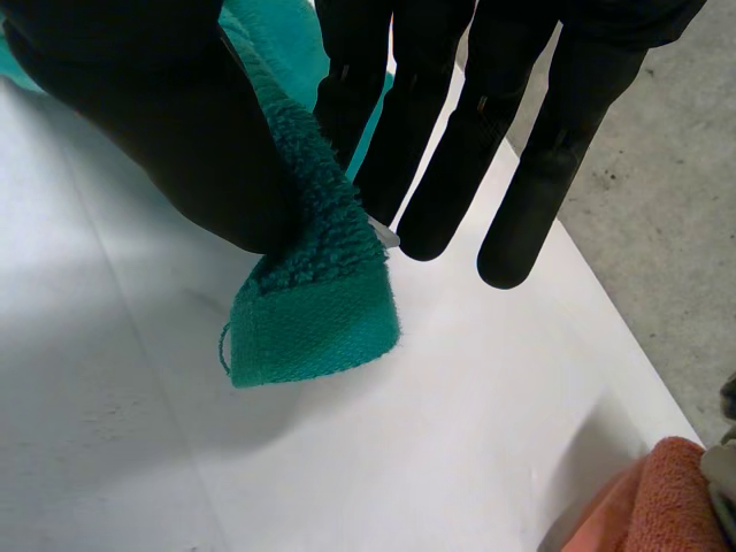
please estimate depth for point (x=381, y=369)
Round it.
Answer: Approx. 23 cm.
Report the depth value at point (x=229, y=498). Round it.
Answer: Approx. 15 cm.
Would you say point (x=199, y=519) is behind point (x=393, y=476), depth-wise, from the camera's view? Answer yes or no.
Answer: No.
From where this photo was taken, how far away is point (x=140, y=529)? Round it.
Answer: Approx. 13 cm.
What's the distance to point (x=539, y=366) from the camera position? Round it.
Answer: Approx. 33 cm.
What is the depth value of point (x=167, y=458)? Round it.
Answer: Approx. 14 cm.
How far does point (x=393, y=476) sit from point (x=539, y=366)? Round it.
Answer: Approx. 18 cm.
